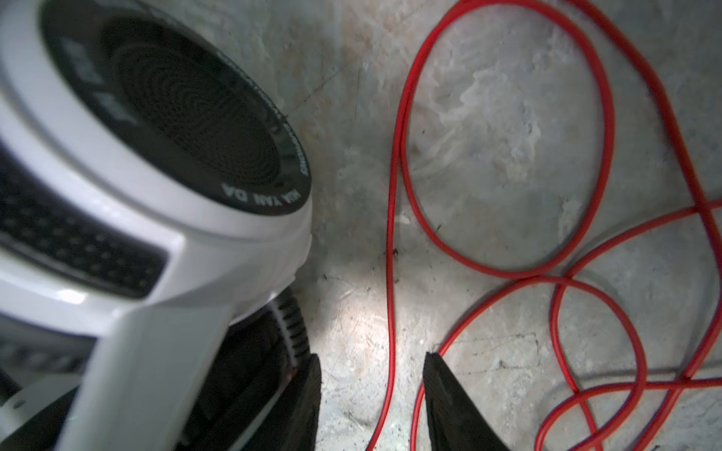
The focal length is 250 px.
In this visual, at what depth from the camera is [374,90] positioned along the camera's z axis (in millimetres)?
121

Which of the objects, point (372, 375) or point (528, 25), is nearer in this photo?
point (528, 25)

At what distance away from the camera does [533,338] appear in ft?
0.44

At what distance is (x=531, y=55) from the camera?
11.3 centimetres

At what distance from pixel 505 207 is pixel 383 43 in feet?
0.30

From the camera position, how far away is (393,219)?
0.426 feet

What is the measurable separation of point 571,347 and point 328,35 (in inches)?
7.50

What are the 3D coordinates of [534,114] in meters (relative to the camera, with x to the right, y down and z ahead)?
(0.075, -0.046, 0.117)

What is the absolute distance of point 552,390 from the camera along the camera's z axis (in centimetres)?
13.7

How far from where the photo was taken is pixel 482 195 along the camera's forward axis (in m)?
0.12

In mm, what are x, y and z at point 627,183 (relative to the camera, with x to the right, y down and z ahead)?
(119, -17, 118)

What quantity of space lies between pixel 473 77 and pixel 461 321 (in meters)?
0.11

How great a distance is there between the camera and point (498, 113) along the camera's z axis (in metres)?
0.12

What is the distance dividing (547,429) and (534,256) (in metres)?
0.09

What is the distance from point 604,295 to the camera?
0.12 meters

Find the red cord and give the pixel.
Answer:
(389, 273)

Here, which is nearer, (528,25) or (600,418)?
(528,25)
